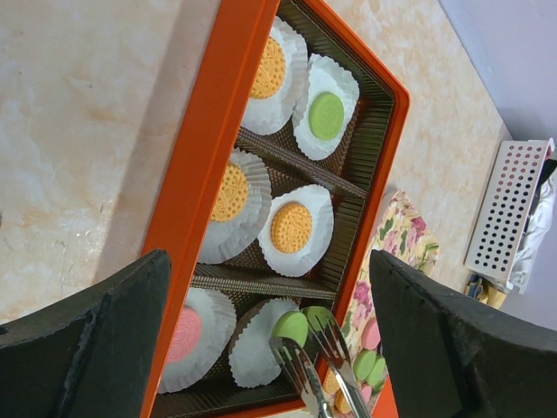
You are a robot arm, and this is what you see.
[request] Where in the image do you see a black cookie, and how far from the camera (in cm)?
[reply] No black cookie in view, so I can't say.
[request] At which pixel can you see a green cookie, and how far away, in cm?
[reply] (291, 327), 36.5cm
[request] Estimate, in the real 3D scene, the distance from the spot at pixel (52, 389) to the spot at pixel (206, 351).
[reply] 27.1cm
